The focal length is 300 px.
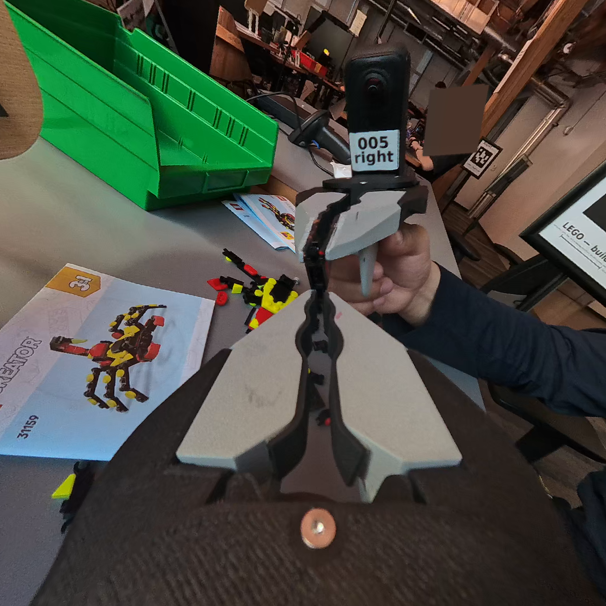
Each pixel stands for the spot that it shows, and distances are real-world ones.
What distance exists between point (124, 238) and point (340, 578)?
0.299 m

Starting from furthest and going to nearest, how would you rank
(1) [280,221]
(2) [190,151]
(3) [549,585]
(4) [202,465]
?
(2) [190,151] → (1) [280,221] → (4) [202,465] → (3) [549,585]

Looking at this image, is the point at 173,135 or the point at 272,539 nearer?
the point at 272,539

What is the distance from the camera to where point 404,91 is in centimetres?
21.0

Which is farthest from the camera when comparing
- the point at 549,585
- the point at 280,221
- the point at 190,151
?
the point at 190,151

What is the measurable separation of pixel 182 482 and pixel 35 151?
0.388 meters

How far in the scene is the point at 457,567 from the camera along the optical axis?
0.041 meters

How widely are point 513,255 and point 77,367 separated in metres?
1.742

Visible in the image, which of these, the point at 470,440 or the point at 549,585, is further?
the point at 470,440

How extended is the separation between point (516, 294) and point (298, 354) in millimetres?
1393

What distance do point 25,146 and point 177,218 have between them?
0.417ft

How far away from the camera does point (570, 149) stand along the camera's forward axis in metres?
4.288

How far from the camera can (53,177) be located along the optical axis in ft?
0.975

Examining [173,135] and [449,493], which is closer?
[449,493]

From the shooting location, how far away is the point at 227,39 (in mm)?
810

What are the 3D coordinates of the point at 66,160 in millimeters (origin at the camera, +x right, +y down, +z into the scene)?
(-235, -140, 326)

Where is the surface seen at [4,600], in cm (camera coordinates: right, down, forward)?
(-10.5, 10.6, 10.5)

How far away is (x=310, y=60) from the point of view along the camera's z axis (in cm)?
430.8

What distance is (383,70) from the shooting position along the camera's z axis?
20.5 cm

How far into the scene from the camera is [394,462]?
6.0 centimetres

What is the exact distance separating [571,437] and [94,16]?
92.3 centimetres

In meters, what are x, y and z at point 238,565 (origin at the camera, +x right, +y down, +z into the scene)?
(-0.010, 0.041, 0.044)

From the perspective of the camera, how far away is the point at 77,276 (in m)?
0.222
